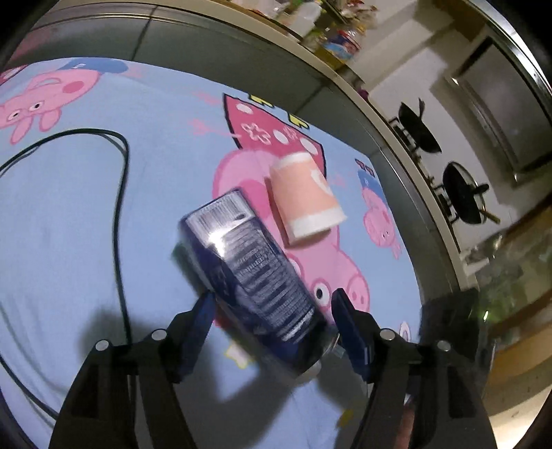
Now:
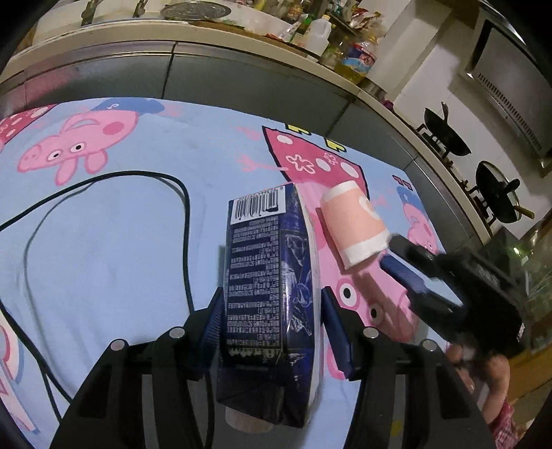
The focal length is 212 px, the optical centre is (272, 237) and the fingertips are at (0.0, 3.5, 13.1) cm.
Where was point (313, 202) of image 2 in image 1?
[262, 171]
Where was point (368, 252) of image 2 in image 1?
[317, 227]
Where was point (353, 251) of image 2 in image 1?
[299, 224]
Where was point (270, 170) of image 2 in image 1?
[222, 136]
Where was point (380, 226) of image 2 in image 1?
[333, 202]
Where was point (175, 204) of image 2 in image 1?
[115, 162]
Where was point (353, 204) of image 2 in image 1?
[304, 176]
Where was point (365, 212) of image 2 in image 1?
[317, 186]
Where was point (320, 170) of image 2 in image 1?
[276, 142]
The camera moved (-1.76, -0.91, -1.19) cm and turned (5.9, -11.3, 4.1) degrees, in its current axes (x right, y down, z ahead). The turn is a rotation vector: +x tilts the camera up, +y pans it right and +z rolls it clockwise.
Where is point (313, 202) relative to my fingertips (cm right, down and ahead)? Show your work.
In image 1: (262, 171)
Lens distortion: too large to triangulate
Depth by eye ~ 25.1 cm
Right of the camera = (x - centre x) * depth / focal length = (313 - 272) * 25.1 / 212 = 4.9 cm
Down from the camera = (y - centre y) * depth / focal length = (202 - 237) * 25.1 / 212 = -4.1 cm
Offset = (right, down, depth) - fingertips = (4.9, -4.1, 25.1) - (0.0, 3.5, 13.1) = (4.9, -7.6, 12.0) cm
Is that point where the fingertips would close? no
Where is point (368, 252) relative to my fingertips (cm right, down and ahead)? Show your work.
In image 1: (317, 227)
Lens distortion: small
Without the rotation = (317, 227) rotated by (-5.9, 11.3, -4.1) degrees = (363, 244)
Shift in y = 244 - 252 = -8 px, too small to triangulate
Depth by eye ~ 19.0 cm
Right of the camera ~ 9.3 cm
Down from the camera ~ 1.4 cm
Offset = (right, down, depth) - fingertips = (9.3, 1.4, 19.0) - (0.0, 3.5, 13.1) = (9.3, -2.1, 5.9) cm
Is that point where the fingertips would close? no
